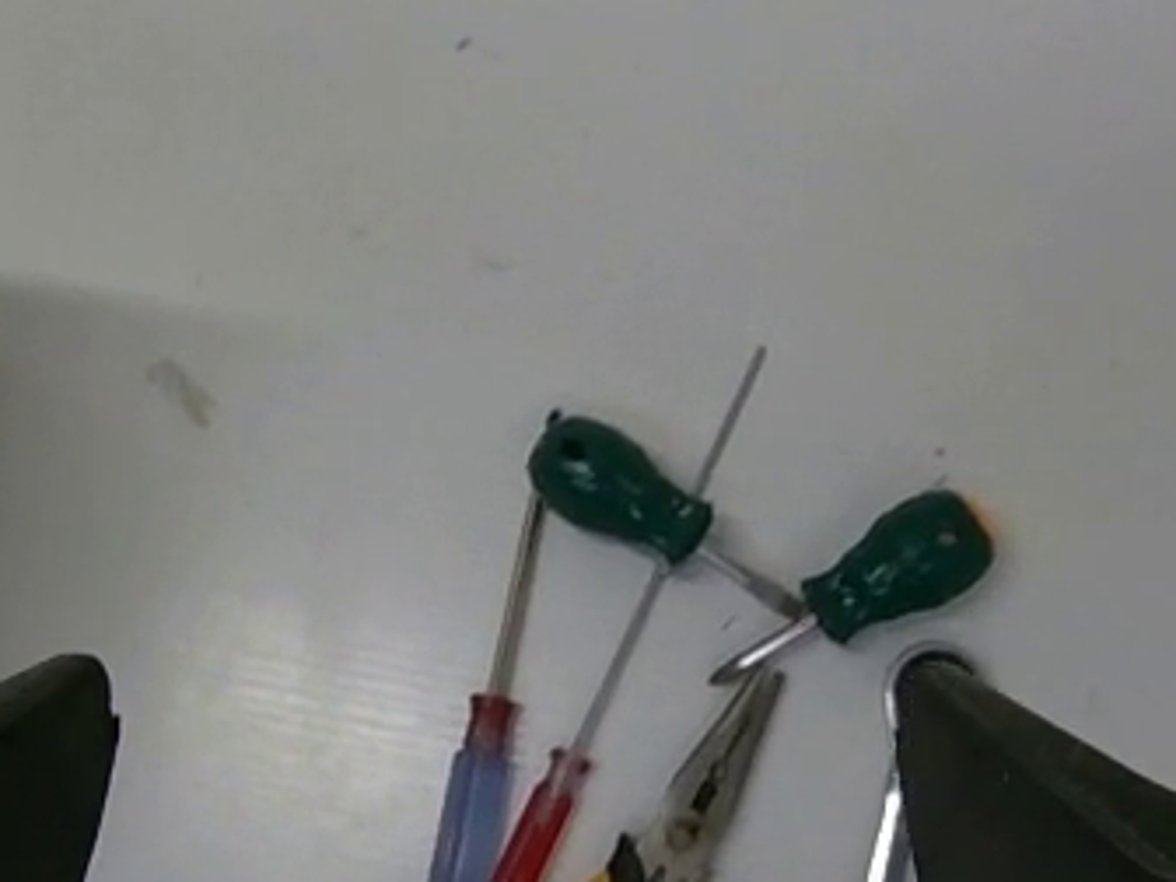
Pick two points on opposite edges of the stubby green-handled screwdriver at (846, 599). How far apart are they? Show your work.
Real span ≈ 9.7 cm
Endpoints: (712, 680), (982, 518)
Span in pixels = √((982 - 712)² + (680 - 518)²) = 315 px
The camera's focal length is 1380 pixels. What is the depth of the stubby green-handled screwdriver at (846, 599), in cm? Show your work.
Distance = focal length · real span / span in pixels = 1380 · 9.7 / 315 = 42.5 cm
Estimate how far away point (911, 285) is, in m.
0.466
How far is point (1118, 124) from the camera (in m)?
0.473
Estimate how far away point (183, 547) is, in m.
0.468
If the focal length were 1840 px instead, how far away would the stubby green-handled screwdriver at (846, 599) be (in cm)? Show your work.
Distance = focal length · real span / span in pixels = 1840 · 9.7 / 315 = 56.7 cm
